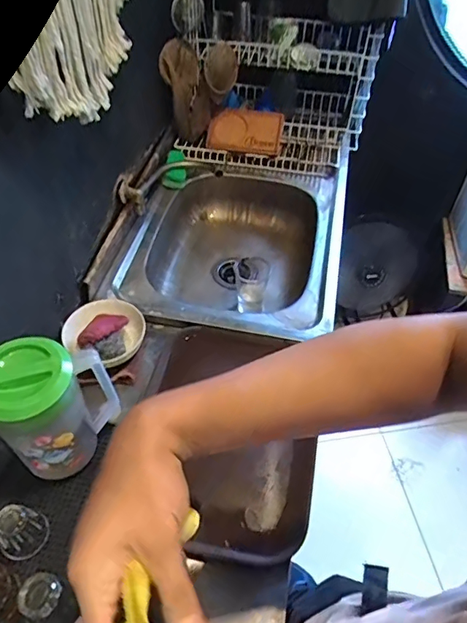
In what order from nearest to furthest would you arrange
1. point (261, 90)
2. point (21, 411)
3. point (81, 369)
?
point (21, 411)
point (81, 369)
point (261, 90)

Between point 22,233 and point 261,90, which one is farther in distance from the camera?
point 261,90

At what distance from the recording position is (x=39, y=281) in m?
0.804

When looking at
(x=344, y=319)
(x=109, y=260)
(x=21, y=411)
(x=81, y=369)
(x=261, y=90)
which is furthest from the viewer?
(x=344, y=319)

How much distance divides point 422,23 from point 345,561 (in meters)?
1.552

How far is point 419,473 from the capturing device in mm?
1436

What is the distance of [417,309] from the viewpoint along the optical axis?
1.946 metres

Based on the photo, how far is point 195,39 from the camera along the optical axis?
1237mm

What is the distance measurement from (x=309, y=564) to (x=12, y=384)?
1.229m

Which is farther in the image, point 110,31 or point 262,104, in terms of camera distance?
point 262,104

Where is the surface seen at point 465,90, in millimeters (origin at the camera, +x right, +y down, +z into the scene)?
(652, -623, 1387)

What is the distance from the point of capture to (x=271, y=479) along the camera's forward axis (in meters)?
0.771

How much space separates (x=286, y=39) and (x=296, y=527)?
110.1 cm

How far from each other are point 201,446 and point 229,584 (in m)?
0.457

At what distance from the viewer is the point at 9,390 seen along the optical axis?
0.618 meters

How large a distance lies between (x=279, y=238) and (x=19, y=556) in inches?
35.99

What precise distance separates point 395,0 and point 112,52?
0.725m

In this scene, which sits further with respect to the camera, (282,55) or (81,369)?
(282,55)

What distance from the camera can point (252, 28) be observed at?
4.337 feet

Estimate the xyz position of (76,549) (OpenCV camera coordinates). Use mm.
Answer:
(-95, 145, 301)

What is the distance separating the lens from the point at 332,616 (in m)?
0.481

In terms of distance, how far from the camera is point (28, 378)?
62.7 centimetres

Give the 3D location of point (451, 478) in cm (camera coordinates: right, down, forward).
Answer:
(61.8, 47.5, 139.7)
